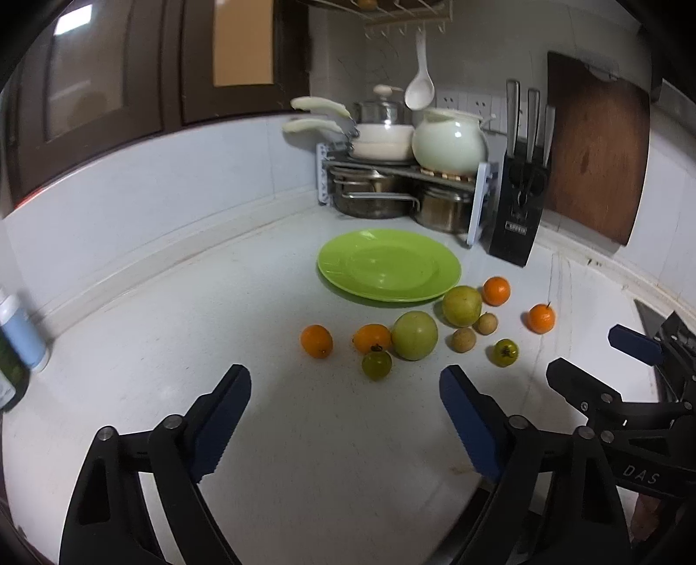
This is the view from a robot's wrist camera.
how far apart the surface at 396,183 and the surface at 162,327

Just about 52.3 cm.

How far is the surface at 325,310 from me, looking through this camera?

Depth: 33.6 cm.

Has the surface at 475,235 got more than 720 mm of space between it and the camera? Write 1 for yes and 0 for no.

0

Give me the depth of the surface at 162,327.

The surface at 162,327 sits about 30.8 cm away.

